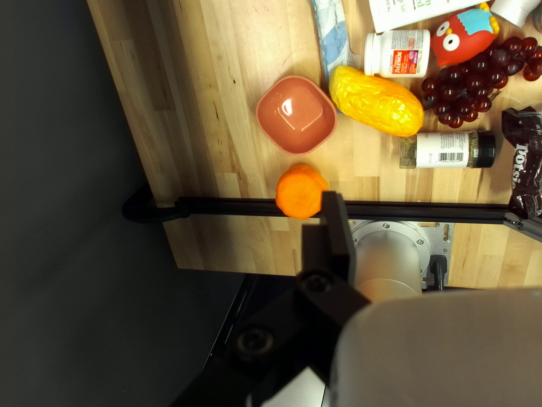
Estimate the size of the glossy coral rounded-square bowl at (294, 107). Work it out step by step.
Real size ≈ 9.5 cm
Opposite edges: (270, 88), (322, 142)
Apparent size = √((322 - 270)² + (142 - 88)²) = 75 px
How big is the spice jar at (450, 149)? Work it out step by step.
Real size ≈ 10.5 cm
Opposite edges: (400, 149), (495, 149)
Apparent size = 495 - 400 = 95 px
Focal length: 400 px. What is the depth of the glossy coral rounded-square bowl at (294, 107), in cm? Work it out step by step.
Depth = focal length × real size / apparent size = 400 × 9.5 / 75 = 50.7 cm
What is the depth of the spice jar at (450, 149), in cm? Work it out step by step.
Depth = focal length × real size / apparent size = 400 × 10.5 / 95 = 44.2 cm
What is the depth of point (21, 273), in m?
0.472
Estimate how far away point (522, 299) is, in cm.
7.6
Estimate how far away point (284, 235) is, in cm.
64.8
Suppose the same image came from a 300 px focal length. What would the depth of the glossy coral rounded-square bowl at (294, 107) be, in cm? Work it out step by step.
Depth = focal length × real size / apparent size = 300 × 9.5 / 75 = 38.0 cm
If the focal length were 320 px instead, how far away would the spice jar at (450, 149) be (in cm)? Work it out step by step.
Depth = focal length × real size / apparent size = 320 × 10.5 / 95 = 35.4 cm
